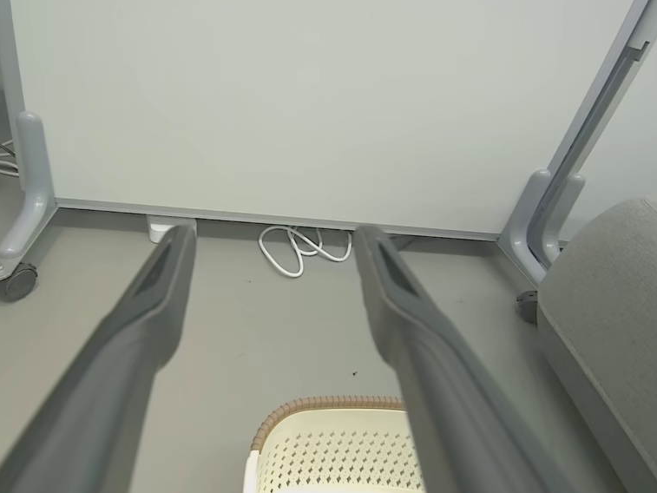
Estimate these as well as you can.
Estimate depth: the spot at pixel x=622, y=233.
I'd say 60.0 cm.
Using depth, how far is the spot at pixel x=280, y=490 from the spot at pixel x=492, y=337?
Roughly 48.2 cm in a straight line.
Which one is closer to the lens, the spot at pixel x=492, y=337 or the spot at pixel x=280, y=490, in this image?
Pretty sure it's the spot at pixel x=280, y=490.
How far into the scene is the spot at pixel x=101, y=278, counting from the camera?
71.6 cm, roughly.
The spot at pixel x=203, y=442 and the spot at pixel x=483, y=189: which one is nearer to the camera?
The spot at pixel x=203, y=442 is in front.
Please compute the straight-line distance between the spot at pixel x=622, y=233 and the spot at pixel x=323, y=462.
48.7 cm or so.
What is the distance between the camera and the spot at pixel x=323, y=462?
About 50.5 cm from the camera.
